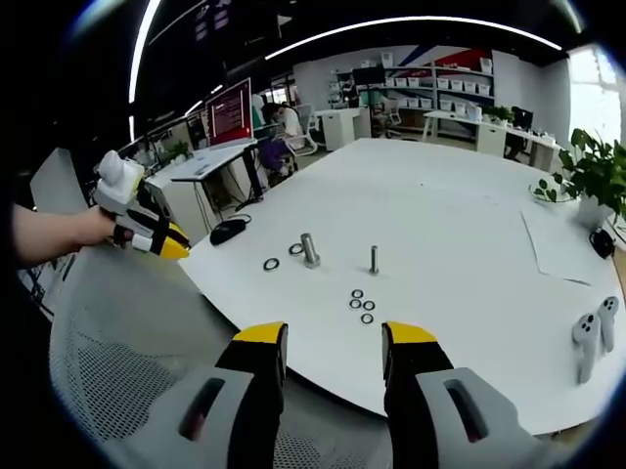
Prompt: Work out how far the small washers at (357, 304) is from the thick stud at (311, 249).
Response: I get 12.5 centimeters.

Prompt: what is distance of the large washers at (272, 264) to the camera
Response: Around 40.4 centimeters.

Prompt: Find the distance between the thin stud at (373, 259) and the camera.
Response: That's 32.6 centimeters.

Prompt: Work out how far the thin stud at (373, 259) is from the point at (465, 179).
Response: Looks like 52.9 centimeters.

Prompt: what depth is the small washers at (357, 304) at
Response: It's roughly 30.0 centimeters from the lens.

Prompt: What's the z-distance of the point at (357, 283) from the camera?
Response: About 33.2 centimeters.

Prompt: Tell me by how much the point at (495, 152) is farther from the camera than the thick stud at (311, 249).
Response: The point at (495, 152) sits 153.0 centimeters further back.

